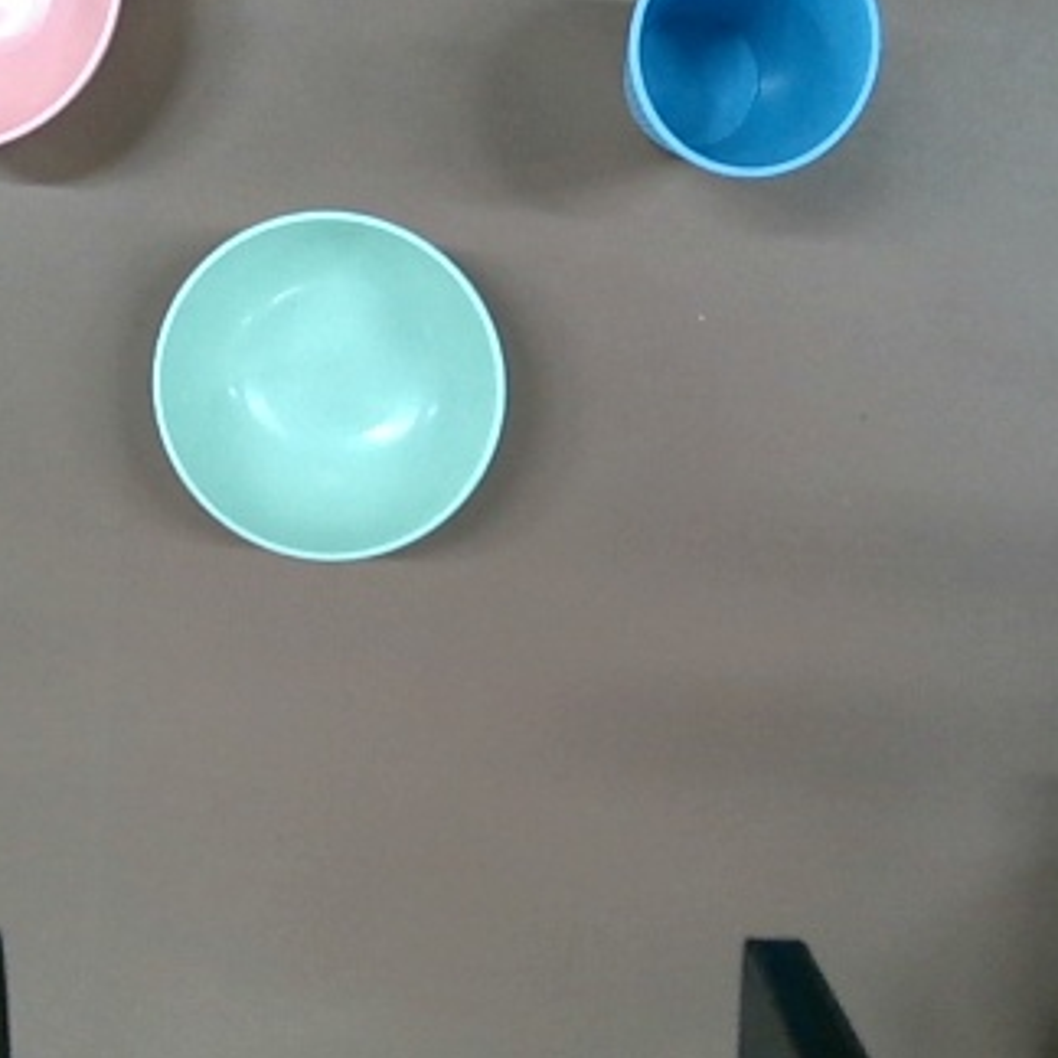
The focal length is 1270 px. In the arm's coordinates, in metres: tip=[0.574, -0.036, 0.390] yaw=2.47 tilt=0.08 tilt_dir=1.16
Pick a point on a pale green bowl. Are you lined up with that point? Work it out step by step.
Pale green bowl: pixel (331, 386)
Spot straight below the gripper: (414, 483)
Offset right in the image ≈ -0.035 m
Offset up in the image ≈ 0.037 m
Image right, in the arm's axes = (cos(yaw), sin(yaw)) = (cos(2.47), sin(2.47)) = (-0.783, 0.622)
Image up, in the arm's axes = (-sin(yaw), cos(yaw)) = (-0.622, -0.783)
Move = offset right × image right + offset up × image up = -0.035 × (-0.783, 0.622) + 0.037 × (-0.622, -0.783) = (0.004, -0.051) m
Target = tip + move = (0.574, -0.036) + (0.004, -0.051) = (0.578, -0.087) m
Length of the move = √(0.004² + (-0.051)²) = 0.051 m
Lined up (within 0.02 m)? 0.051 ≥ 0.02, so no
